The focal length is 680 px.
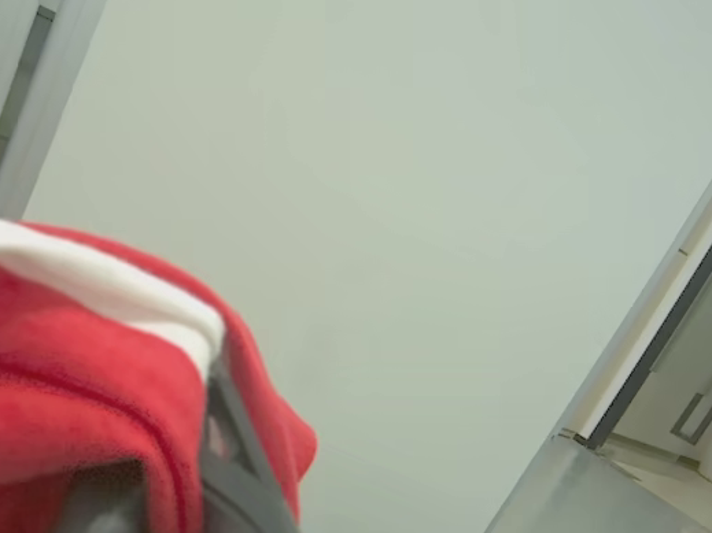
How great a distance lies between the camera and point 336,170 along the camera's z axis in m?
0.796

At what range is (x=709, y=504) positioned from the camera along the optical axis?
172.51 inches

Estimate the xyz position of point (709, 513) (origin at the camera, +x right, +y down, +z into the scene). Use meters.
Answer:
(1.879, 1.364, 4.249)

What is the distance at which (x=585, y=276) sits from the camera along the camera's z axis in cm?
112.5

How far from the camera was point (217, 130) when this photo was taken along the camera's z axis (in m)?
0.693

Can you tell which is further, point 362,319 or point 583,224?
point 583,224

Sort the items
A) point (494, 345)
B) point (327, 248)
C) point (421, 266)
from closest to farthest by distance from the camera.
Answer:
1. point (327, 248)
2. point (421, 266)
3. point (494, 345)

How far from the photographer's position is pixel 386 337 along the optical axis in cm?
93.4

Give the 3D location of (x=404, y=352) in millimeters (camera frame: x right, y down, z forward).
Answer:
(61, 118, 965)

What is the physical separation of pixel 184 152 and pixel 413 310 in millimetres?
401

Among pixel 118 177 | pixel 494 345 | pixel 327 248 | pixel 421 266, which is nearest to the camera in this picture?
pixel 118 177

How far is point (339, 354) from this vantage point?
0.899m

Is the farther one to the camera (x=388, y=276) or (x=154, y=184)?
(x=388, y=276)

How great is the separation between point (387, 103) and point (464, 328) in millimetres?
359

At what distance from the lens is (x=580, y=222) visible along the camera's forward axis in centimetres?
107.3

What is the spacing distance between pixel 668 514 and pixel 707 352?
1364 mm

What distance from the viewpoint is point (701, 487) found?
15.407ft

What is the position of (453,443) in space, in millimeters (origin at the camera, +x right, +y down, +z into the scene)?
(143, 272, 1099)

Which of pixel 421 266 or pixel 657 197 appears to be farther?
pixel 657 197

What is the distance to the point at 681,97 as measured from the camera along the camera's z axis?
109.5 cm

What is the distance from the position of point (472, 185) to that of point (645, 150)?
1.000ft

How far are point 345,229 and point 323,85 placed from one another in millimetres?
172

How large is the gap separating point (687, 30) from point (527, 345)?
1.522 ft
